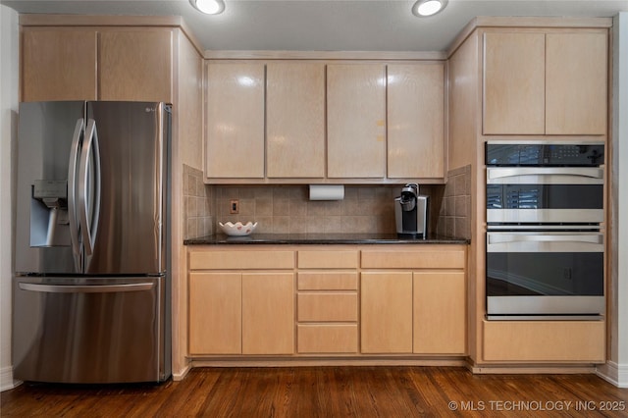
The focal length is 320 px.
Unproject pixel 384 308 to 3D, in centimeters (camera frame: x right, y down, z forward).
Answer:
(49, 70, 224)

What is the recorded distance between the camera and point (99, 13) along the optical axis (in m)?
2.10

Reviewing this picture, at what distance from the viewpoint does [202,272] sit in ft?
7.29

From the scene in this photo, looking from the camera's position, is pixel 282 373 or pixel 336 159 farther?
pixel 336 159

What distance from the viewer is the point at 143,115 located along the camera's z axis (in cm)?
198

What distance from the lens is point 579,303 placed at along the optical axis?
212 centimetres

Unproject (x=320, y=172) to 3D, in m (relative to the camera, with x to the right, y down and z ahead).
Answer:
(0.05, -0.30, 2.62)

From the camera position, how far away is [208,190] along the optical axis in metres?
2.78

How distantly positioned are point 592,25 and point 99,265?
3533 millimetres

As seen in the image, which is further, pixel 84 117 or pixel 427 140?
pixel 427 140

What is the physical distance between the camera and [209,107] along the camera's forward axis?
101 inches

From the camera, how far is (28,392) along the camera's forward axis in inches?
77.6

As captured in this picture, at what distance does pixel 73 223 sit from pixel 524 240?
2.83 m

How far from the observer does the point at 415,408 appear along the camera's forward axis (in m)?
1.80

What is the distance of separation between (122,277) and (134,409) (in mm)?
753

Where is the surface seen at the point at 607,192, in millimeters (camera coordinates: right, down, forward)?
(1955, -108, 2131)

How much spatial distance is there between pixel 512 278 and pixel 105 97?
2.95m

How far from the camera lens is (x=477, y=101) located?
215 centimetres

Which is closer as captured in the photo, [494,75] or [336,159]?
[494,75]

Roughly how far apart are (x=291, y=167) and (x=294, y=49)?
3.07 ft

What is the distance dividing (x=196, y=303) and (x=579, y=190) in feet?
8.79
